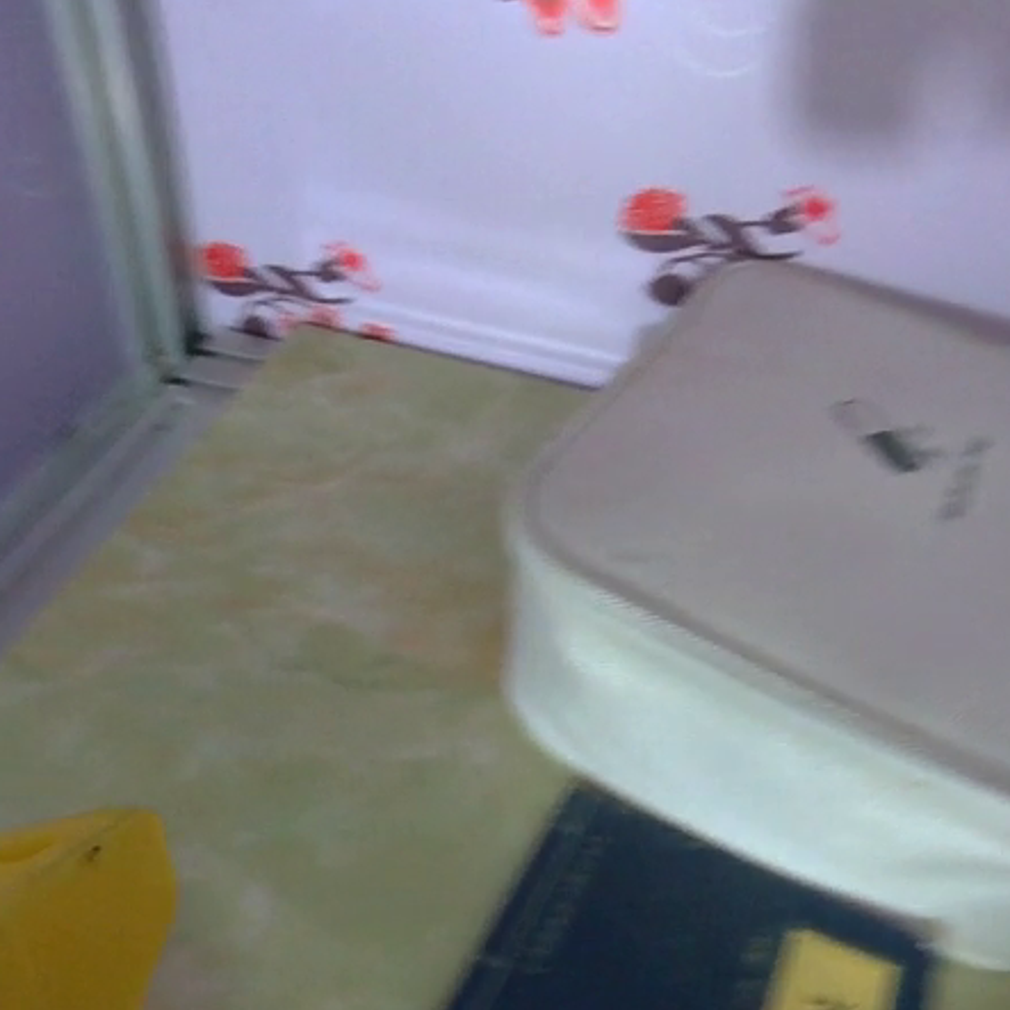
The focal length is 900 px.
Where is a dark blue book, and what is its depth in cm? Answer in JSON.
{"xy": [641, 949], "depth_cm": 27.5}
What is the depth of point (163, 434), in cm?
45.4
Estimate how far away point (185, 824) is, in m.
0.289
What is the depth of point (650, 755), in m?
0.292
